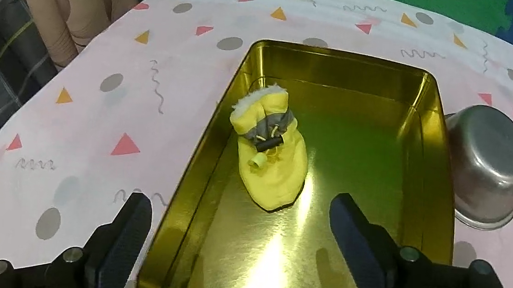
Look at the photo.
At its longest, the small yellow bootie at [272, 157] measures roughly 9.2 cm.
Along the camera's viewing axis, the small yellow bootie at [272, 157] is 21.1 cm out.
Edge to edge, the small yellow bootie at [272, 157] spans 5.4 cm.
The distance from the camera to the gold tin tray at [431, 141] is 19.6 cm.
